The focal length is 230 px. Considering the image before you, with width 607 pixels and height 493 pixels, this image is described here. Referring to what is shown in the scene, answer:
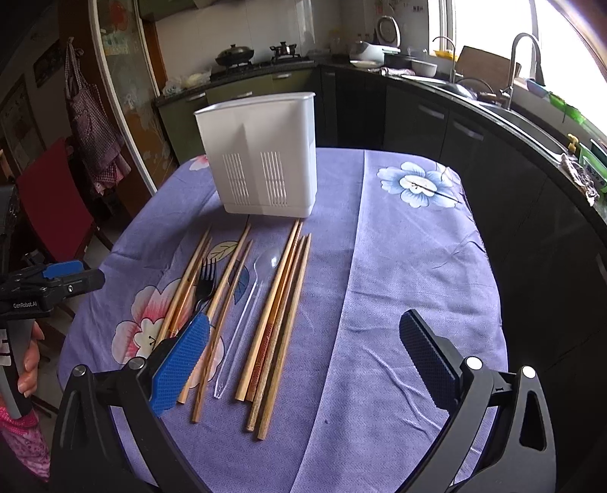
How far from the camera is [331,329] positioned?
217 millimetres

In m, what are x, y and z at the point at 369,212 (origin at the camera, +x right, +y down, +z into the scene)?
(0.096, -0.053, 0.317)

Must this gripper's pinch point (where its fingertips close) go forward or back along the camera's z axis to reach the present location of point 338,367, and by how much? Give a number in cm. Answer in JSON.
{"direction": "forward", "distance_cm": 6.3}

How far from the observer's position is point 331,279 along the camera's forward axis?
25.4cm

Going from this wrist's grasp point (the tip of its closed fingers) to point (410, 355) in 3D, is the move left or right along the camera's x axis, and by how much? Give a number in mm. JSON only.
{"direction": "right", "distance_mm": 52}

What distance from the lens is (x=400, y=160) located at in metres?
0.407

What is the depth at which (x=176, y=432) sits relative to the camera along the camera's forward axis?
0.501 feet

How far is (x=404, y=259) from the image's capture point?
0.851 ft

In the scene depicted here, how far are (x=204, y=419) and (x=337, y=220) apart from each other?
11.20 inches

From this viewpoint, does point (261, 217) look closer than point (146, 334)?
No

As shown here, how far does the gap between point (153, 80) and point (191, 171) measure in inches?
65.03

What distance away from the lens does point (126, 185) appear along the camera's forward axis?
1.137 m

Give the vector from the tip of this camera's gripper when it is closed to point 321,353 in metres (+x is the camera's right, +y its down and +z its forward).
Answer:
(0.017, 0.060, 0.074)

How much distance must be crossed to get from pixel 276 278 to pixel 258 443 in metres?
0.175

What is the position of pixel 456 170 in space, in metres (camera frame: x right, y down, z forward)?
(0.542, -0.278, 0.651)

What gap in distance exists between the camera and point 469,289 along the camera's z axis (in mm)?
219

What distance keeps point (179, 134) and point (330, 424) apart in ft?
6.402

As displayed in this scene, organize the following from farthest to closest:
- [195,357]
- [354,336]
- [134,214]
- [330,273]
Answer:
[134,214]
[330,273]
[354,336]
[195,357]

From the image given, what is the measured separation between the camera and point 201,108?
138.1cm

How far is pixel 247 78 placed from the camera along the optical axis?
1.304 metres

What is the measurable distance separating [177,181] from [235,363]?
1.363 feet

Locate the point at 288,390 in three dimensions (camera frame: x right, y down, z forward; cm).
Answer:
(-1.2, 12.6, 18.3)

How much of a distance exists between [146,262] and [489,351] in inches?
18.23

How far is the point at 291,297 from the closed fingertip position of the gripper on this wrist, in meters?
0.115

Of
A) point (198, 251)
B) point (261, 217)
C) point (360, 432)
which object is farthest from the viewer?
point (261, 217)

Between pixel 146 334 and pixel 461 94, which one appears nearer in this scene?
pixel 146 334

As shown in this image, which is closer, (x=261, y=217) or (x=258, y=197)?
(x=258, y=197)
